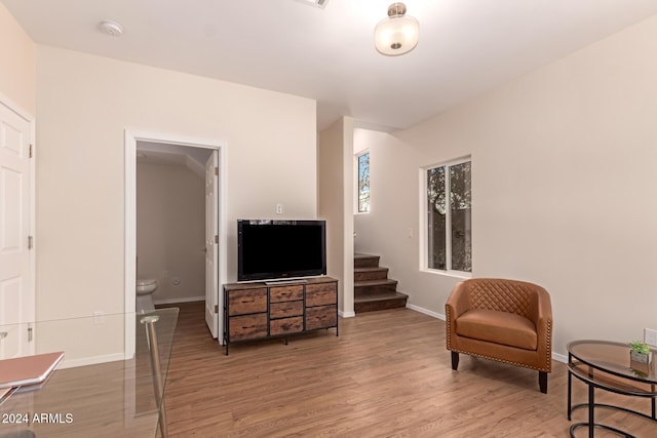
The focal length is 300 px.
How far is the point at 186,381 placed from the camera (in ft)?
8.17

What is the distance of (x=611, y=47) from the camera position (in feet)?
8.49

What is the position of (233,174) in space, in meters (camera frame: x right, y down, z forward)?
(-1.07, -0.50, 3.41)

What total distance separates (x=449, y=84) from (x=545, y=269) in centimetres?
223

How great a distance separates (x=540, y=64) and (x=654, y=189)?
1.53m

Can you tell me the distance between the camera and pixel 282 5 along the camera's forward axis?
7.18 feet

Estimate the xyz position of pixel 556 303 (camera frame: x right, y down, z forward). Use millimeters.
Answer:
(2250, 829, 2979)

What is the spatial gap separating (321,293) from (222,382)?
4.37 feet

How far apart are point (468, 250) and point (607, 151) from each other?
183 cm

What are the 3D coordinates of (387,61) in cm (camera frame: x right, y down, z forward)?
(57, -152, 290)

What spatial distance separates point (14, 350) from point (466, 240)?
4283 millimetres

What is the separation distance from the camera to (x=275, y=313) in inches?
126

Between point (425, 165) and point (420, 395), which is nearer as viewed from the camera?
point (420, 395)

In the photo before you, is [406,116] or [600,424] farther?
[406,116]

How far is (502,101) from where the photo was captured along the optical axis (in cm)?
347

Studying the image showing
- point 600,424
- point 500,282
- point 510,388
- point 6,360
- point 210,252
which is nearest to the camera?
point 6,360

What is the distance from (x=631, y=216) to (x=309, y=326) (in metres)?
3.08

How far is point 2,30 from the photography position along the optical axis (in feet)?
7.09

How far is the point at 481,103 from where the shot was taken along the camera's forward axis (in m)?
3.70

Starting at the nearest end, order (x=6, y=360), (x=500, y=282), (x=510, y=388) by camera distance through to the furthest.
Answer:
(x=6, y=360), (x=510, y=388), (x=500, y=282)

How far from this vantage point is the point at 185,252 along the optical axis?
5.31m

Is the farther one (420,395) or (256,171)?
(256,171)

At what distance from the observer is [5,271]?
224cm
